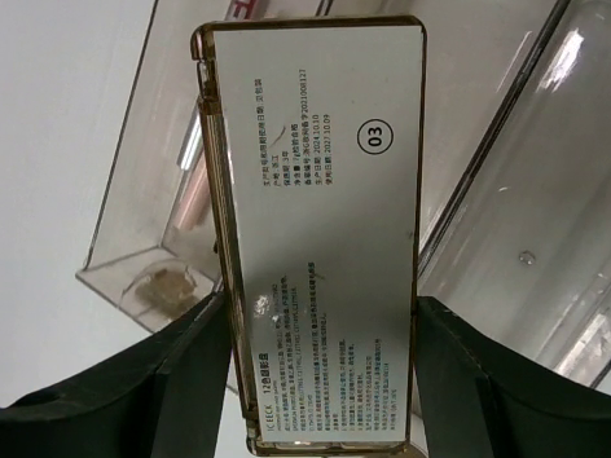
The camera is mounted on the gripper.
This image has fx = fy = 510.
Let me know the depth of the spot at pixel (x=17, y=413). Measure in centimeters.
6.3 centimeters or so.
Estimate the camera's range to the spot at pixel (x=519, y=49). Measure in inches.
Roughly 8.6 inches.
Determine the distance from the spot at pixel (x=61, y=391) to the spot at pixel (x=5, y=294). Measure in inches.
About 15.5 inches.
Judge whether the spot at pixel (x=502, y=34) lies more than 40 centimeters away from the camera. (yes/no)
no
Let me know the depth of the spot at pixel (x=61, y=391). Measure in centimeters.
Looks like 8.1 centimeters.
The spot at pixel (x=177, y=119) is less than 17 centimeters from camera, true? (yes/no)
no
